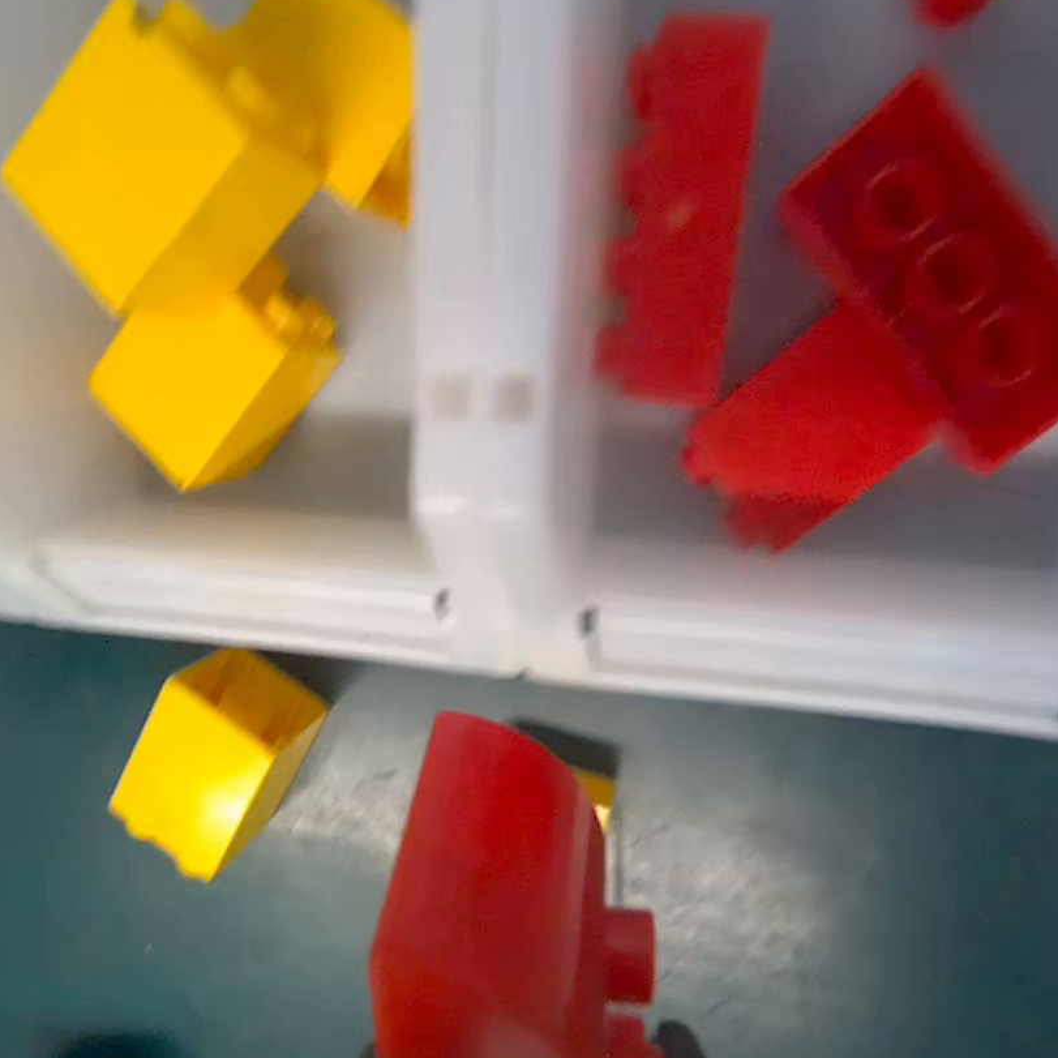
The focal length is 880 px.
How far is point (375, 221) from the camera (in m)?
0.207
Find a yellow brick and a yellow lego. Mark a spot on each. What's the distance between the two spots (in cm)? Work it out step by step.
Yellow brick: at (163, 170), depth ~ 14.9 cm
Yellow lego: at (206, 376), depth ~ 18.8 cm
Gap in the image plane ~ 2.4 cm
Depth gap = 18.8 - 14.9 = 3.9 cm
Straight-line distance = sqrt(gap in the image plane**2 + depth gap**2) = sqrt(2.4**2 + 3.9**2) = 4.6 cm
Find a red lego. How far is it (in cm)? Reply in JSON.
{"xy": [694, 72], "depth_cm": 15.9}
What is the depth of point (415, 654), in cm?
19.1
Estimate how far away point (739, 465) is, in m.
0.184
